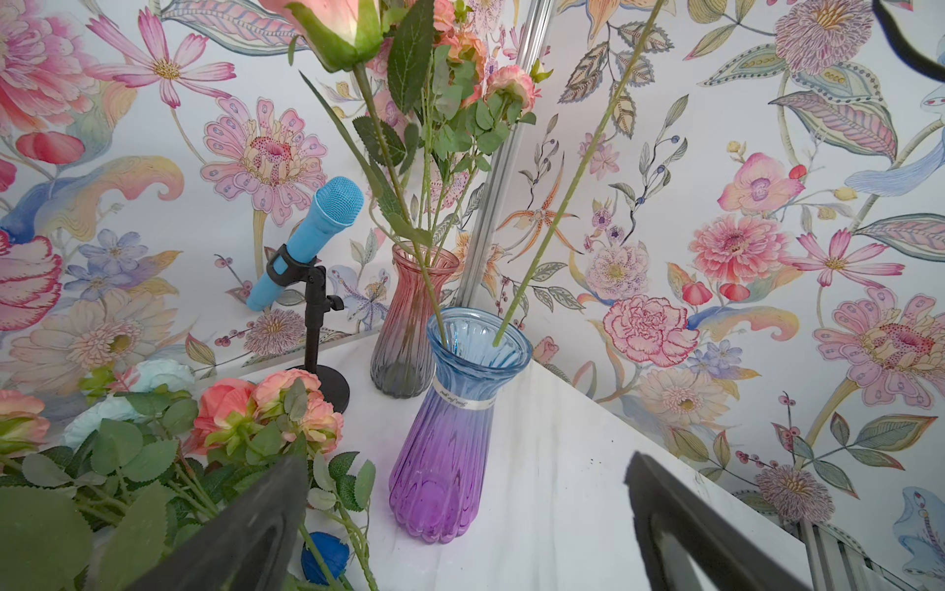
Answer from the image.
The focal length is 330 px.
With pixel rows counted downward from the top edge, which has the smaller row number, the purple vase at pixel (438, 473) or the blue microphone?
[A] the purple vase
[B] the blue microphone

B

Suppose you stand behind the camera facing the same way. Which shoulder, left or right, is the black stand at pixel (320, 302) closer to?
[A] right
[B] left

B

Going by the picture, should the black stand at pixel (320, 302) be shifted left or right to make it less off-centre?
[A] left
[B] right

B

